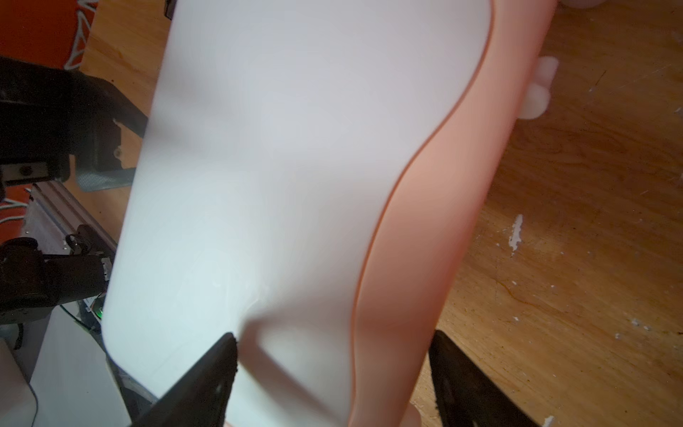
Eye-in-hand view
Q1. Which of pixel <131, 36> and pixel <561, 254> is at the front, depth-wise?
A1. Pixel <561, 254>

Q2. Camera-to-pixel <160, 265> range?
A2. Roughly 10.7 centimetres

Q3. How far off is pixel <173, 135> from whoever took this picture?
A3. Roughly 10.2 centimetres

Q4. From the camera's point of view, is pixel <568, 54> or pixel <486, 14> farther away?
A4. Pixel <568, 54>

